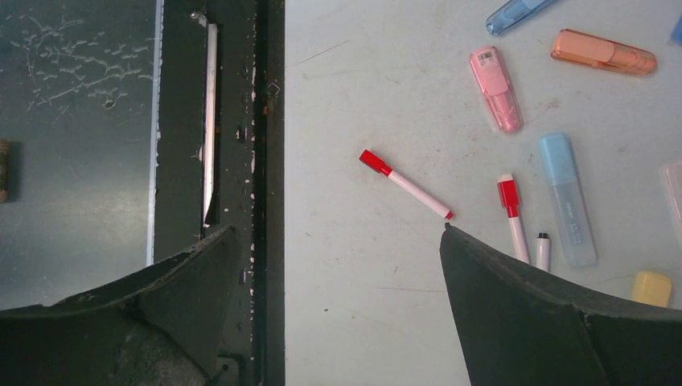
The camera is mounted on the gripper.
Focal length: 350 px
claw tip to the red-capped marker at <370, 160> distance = 0.20m
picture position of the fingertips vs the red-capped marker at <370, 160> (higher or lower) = lower
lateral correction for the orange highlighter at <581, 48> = right
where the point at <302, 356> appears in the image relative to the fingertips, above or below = below
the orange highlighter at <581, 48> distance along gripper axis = 0.22m
